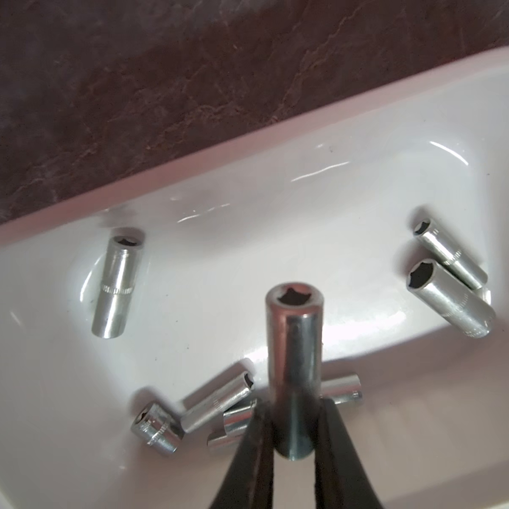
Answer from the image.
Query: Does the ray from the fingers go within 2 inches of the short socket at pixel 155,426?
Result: No
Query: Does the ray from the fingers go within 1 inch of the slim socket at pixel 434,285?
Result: No
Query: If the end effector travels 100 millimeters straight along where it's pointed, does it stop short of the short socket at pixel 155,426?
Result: No
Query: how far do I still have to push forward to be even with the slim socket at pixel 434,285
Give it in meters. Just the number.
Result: 0.058
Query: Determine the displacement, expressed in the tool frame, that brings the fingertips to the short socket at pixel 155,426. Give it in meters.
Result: left by 0.081, down by 0.071 and forward by 0.043
